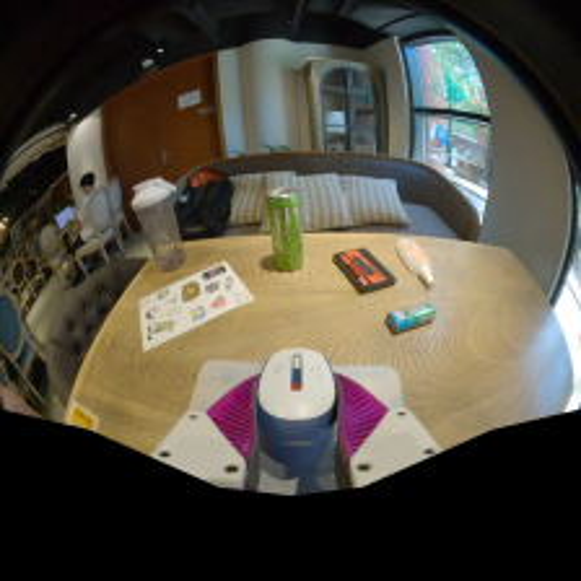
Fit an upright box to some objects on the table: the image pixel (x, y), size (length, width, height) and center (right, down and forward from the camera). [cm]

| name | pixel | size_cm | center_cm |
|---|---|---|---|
| green and blue packet | [403, 320] | [8.8, 2.8, 2.1] | [18.6, 4.4, 30.9] |

